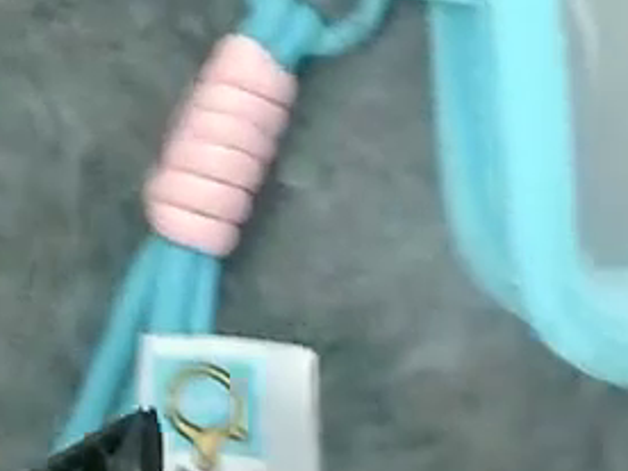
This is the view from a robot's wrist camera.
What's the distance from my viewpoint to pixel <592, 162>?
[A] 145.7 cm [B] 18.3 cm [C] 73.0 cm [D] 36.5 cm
[B] 18.3 cm
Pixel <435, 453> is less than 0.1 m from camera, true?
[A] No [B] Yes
[A] No
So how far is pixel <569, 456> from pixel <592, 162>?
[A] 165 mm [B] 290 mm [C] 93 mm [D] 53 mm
[D] 53 mm
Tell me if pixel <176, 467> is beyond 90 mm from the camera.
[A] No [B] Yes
[B] Yes
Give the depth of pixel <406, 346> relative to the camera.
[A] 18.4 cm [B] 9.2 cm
[A] 18.4 cm
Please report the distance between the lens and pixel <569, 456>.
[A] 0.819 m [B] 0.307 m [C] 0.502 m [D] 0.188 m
[D] 0.188 m
